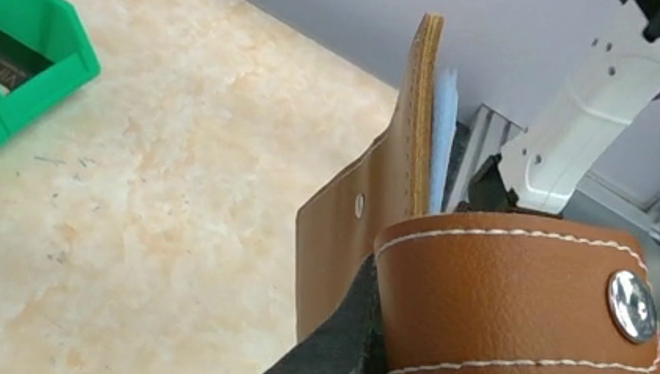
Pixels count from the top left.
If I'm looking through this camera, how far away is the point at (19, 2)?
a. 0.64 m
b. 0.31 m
a
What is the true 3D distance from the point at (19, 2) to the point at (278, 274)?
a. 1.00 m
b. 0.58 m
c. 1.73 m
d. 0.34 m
d
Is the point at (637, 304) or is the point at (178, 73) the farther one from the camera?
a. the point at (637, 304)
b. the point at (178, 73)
b
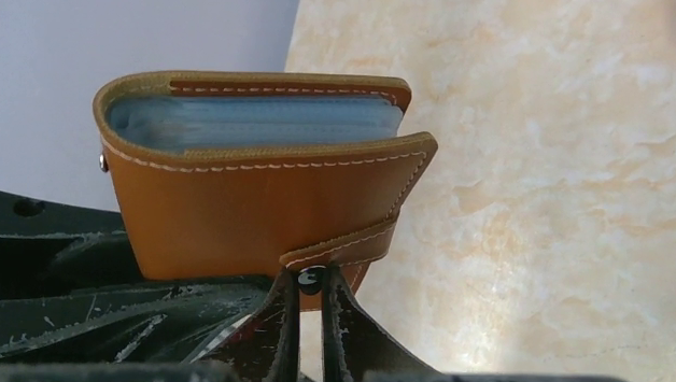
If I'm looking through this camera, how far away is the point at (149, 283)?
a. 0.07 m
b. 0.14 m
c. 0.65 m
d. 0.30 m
b
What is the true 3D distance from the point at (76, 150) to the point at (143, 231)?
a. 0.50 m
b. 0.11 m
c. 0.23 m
a
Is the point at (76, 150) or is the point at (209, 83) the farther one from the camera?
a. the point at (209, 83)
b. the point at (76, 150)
b
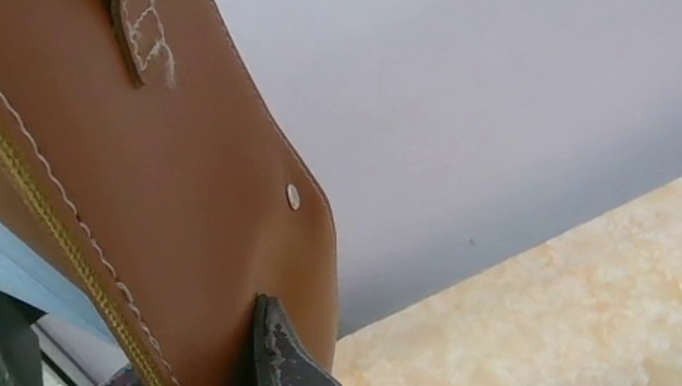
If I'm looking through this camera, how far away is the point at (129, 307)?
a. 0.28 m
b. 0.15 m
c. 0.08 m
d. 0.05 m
c
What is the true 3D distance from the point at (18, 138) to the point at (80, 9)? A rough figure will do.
0.03 m.
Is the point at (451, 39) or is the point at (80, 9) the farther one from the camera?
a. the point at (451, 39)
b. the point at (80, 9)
a
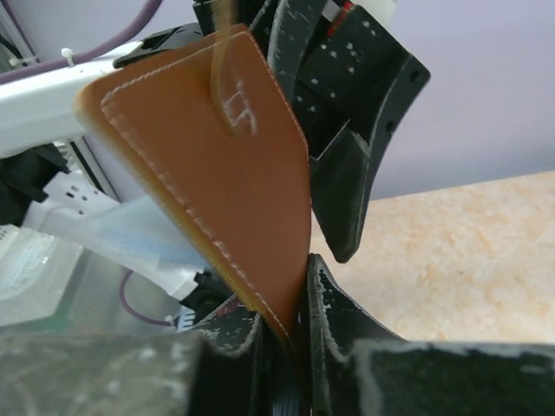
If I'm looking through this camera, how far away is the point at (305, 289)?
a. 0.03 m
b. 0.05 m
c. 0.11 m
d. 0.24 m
c
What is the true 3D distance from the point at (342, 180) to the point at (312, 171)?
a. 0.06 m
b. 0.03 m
b
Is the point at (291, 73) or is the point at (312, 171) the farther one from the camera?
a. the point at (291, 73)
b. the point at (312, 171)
b
